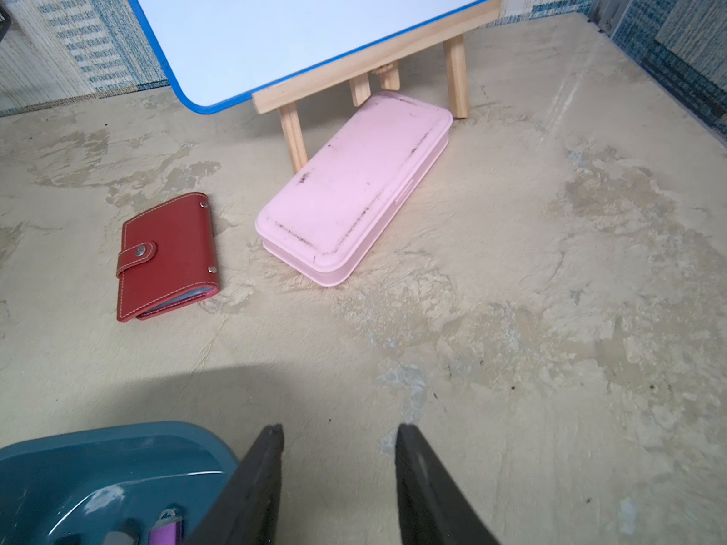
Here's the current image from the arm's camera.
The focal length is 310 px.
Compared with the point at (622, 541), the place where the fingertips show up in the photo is higher.
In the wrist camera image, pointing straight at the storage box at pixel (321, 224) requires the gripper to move up.
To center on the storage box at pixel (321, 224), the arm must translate left.
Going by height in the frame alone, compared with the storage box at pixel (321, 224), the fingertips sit lower.
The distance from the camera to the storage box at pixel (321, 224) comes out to 24.1 centimeters.
